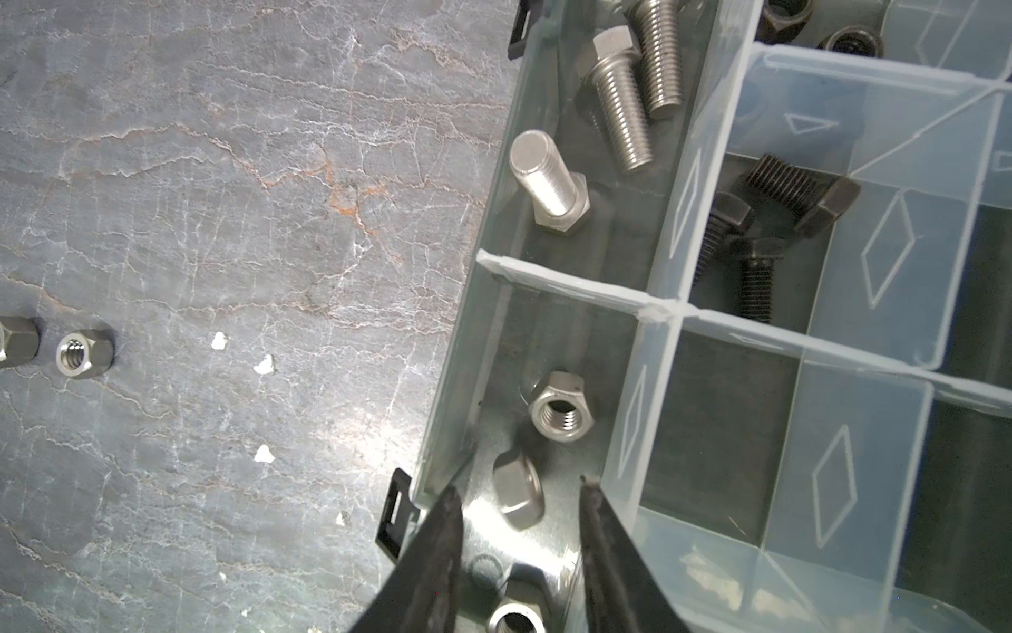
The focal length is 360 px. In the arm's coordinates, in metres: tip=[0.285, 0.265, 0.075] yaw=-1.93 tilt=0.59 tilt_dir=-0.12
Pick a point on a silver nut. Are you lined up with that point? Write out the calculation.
Silver nut: pixel (517, 496)
Going straight down, the gripper lands at: (537, 448)
Error right in the image ≈ -0.008 m
Error up in the image ≈ -0.017 m
Image right, in the arm's axes = (cos(yaw), sin(yaw)) = (cos(-1.93), sin(-1.93)) = (-0.352, -0.936)
Image up, in the arm's axes = (-sin(yaw), cos(yaw)) = (0.936, -0.352)
Move = error right × image right + error up × image up = -0.008 × (-0.352, -0.936) + (-0.017) × (0.936, -0.352) = (-0.013, 0.013) m
New position = tip + move = (0.285, 0.265) + (-0.013, 0.013) = (0.272, 0.278) m
Distance to move = √((-0.013)² + 0.013²) = 0.018 m
Lined up (within 0.02 m)? 0.018 < 0.02, so yes
